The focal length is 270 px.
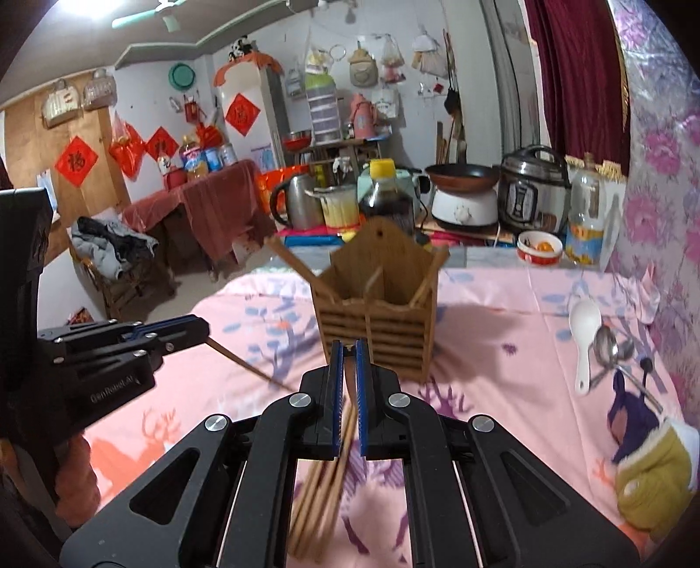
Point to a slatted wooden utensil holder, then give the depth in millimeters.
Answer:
[376, 319], 307 millimeters

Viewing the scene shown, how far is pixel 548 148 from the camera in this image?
60.3 centimetres

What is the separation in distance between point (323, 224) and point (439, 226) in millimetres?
461

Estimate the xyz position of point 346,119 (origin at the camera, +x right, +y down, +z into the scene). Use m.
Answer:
(-0.035, -1.330, 1.968)

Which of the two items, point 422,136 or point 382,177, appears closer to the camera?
point 382,177

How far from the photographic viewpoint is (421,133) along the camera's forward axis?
2015 millimetres

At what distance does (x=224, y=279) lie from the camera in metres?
1.848

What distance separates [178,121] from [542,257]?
10.300 feet

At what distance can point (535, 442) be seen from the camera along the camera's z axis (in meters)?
0.197

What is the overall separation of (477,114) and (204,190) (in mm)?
2060

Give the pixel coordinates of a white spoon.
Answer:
(583, 336)

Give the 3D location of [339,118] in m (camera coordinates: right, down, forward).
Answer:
(-0.090, -1.283, 1.878)

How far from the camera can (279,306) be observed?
54.5 cm

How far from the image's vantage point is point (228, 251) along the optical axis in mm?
1819

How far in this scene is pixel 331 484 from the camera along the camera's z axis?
0.689 ft

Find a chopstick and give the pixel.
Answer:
[248, 366]

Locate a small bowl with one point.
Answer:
(539, 248)

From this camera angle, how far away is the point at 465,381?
0.304 m

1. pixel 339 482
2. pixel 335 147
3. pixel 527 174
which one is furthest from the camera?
pixel 335 147

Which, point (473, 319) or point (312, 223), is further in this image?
point (312, 223)

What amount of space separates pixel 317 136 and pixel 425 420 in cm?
224.3
